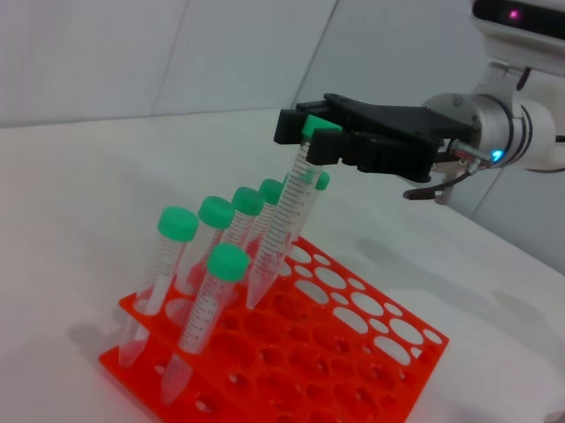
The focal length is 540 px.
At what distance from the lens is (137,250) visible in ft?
1.522

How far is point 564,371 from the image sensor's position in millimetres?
608

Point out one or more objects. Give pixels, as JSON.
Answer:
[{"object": "cap", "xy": [317, 126]}]

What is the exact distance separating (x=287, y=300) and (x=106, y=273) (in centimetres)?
14.3

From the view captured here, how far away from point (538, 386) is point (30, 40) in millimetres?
603

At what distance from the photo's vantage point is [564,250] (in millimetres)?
910

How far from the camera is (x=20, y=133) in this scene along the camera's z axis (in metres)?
0.546

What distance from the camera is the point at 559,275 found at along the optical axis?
88.8 cm

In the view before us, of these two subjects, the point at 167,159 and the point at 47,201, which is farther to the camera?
the point at 167,159

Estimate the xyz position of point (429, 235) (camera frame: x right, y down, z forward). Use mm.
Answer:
(213, 35, 793)

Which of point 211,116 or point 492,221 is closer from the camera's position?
point 211,116

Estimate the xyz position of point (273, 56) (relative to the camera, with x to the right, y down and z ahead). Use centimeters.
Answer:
(-1.6, -25.9, 91.2)

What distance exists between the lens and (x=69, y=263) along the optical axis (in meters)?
0.414

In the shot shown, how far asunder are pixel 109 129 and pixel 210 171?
0.418ft

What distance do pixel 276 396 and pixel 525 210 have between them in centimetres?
74.9

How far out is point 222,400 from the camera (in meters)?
0.347

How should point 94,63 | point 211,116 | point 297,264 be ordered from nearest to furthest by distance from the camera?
point 297,264
point 94,63
point 211,116

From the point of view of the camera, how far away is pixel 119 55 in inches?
24.54
